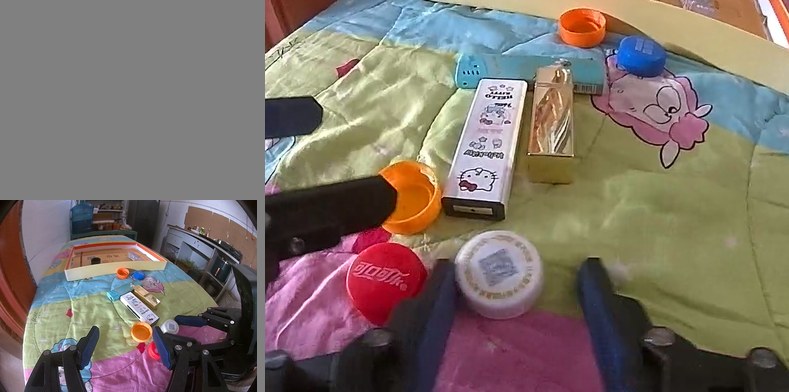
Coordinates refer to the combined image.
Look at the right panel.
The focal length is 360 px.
To pick up the white cap at (500, 273), how wide is it across? Report lengths in m.
Answer: 0.028
When you look at this picture and think about how far things are from the camera, which would you say is nearer, the teal box at (518, 68) or the white Hello Kitty box at (486, 150)?
Answer: white Hello Kitty box
Give me the width of the white Hello Kitty box at (486, 150), please. Report lengths in m.
Answer: 0.026
Okay, the white cap at (500, 273) versus the gold box at (553, 132): which one's closer to the camera?
Answer: white cap
